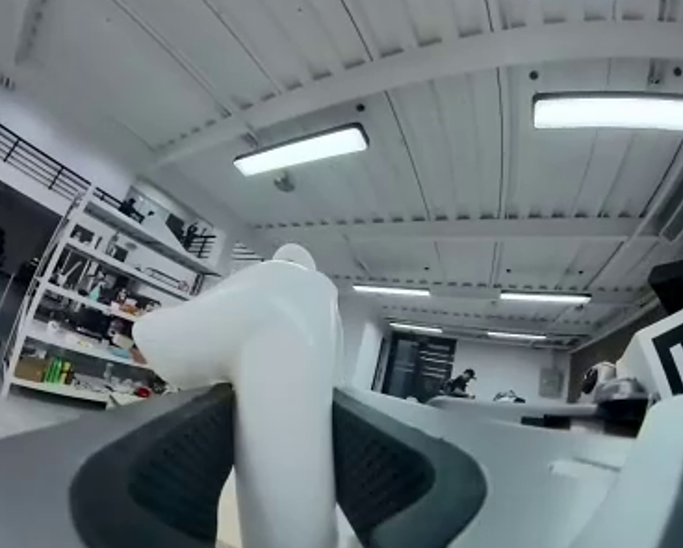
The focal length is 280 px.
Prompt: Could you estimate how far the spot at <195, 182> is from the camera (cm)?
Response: 317.8 cm

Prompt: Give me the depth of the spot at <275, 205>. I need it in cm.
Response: 347.9 cm

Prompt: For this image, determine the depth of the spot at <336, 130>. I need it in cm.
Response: 167.1 cm

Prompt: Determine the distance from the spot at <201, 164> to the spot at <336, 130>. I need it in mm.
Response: 2004 mm

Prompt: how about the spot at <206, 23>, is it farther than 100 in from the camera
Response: no

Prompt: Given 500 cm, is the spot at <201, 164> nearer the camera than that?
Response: yes

